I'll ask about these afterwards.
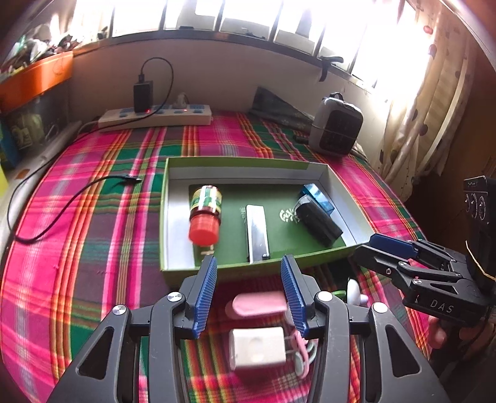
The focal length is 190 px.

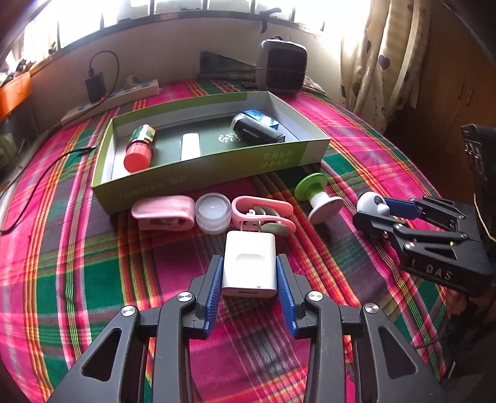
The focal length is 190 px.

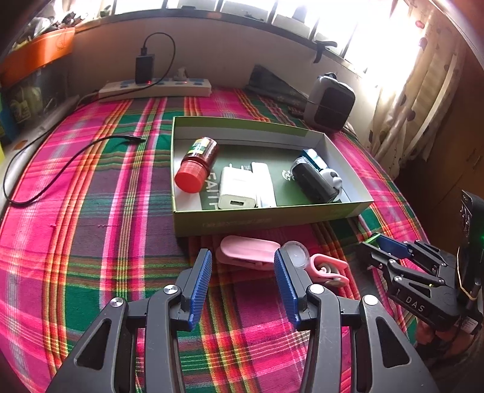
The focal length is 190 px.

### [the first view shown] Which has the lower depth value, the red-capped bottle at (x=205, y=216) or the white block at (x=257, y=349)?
The closer one is the white block.

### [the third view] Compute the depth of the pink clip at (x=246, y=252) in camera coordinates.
Close to 12.9cm.

